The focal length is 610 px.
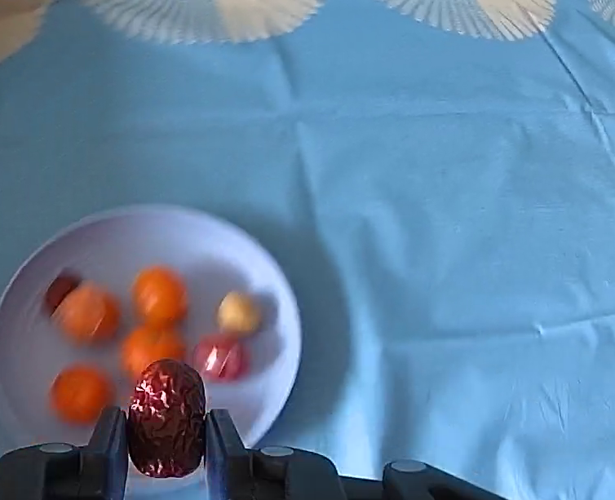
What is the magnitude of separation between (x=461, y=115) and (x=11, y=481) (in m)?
0.524

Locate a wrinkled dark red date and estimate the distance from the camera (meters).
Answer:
[168,418], 0.133 meters

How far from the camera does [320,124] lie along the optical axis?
20.38 inches

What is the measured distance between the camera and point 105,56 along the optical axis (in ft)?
1.774

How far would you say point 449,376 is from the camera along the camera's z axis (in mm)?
397

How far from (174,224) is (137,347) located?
0.100 m

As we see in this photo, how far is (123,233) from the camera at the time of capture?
1.354 feet

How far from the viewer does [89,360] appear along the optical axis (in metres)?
0.367

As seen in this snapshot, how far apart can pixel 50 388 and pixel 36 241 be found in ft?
0.401

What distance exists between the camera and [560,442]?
14.87 inches

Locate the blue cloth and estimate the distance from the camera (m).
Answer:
(471, 187), 0.496 m

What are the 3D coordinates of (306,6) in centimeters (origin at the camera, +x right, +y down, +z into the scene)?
(0.8, -25.5, 60.7)

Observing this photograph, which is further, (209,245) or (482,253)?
(482,253)

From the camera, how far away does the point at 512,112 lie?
21.82 inches

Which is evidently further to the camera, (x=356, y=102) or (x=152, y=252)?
(x=356, y=102)

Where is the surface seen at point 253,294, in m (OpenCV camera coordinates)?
(-0.036, 0.029, 0.404)

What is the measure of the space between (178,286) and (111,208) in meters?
0.107

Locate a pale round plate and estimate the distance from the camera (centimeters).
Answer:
(267, 266), 40.5 centimeters

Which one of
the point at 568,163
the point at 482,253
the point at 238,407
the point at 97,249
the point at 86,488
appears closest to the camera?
the point at 86,488

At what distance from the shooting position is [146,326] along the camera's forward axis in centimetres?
36.8
